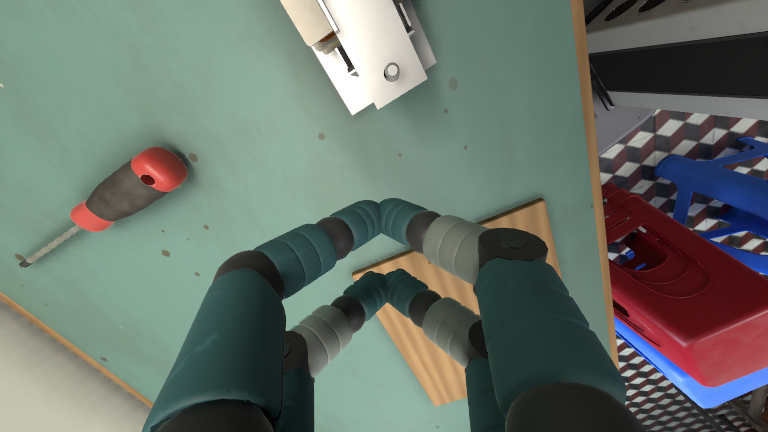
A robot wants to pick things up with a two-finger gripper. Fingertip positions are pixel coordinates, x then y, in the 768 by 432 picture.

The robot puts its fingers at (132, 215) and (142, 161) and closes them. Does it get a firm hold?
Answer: No

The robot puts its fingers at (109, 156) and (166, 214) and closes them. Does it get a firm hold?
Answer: Yes

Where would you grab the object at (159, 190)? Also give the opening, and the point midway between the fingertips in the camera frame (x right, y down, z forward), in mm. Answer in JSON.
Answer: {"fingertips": [[108, 161], [163, 214]], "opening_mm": 53, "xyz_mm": [-201, -22, 228]}

